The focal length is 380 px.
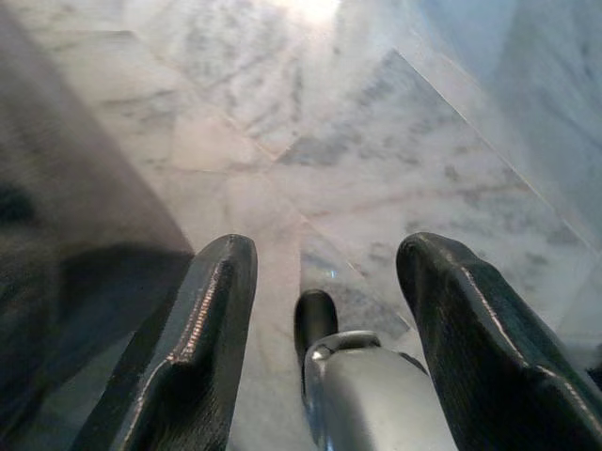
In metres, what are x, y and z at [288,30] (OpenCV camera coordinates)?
(-0.029, -0.335, 0.657)

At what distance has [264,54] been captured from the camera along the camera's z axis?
2.144 ft

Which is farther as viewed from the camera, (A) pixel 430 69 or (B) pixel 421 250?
(A) pixel 430 69

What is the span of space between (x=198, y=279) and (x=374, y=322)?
59.9cm

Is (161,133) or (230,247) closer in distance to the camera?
(230,247)

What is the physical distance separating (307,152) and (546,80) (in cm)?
44.3

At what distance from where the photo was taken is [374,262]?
0.64m

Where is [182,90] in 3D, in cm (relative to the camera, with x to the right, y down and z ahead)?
(-20.7, -22.8, 64.7)

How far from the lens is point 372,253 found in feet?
2.10

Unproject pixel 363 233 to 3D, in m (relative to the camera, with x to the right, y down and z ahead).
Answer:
(0.098, 0.015, 0.641)

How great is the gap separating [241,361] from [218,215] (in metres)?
0.57

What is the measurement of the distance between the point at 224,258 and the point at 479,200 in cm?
65.6

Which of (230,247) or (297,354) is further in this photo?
(297,354)

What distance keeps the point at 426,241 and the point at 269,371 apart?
1.920 ft

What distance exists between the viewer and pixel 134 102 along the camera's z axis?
2.116 feet

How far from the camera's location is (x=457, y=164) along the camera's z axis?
0.65 meters

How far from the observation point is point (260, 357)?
0.62 metres

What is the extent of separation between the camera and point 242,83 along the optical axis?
0.65m

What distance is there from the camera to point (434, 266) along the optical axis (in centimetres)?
8.3

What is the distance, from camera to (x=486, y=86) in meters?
0.66

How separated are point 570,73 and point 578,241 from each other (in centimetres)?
29.7
